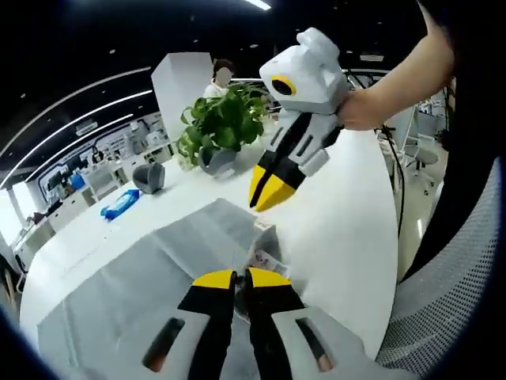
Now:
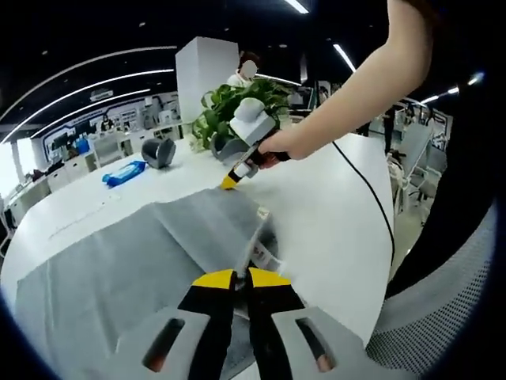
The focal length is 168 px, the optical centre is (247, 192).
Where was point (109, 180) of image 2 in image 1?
[107, 214]
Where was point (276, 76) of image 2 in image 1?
[251, 77]
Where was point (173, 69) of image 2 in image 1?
[151, 90]
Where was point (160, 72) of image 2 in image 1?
[139, 95]
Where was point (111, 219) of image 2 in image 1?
[115, 252]
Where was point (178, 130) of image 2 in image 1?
[168, 149]
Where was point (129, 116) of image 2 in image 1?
[118, 144]
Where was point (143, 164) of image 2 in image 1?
[137, 192]
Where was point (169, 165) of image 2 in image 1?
[162, 188]
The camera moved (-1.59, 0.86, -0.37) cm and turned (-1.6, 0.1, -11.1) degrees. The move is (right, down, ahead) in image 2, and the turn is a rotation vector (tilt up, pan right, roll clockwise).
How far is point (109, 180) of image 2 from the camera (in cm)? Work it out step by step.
In image 1: (107, 214)
Lens distortion: too large to triangulate
Estimated depth ≈ 43.3 cm
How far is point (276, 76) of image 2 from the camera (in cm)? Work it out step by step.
In image 1: (251, 77)
Lens distortion: too large to triangulate
Estimated depth ≈ 430.6 cm
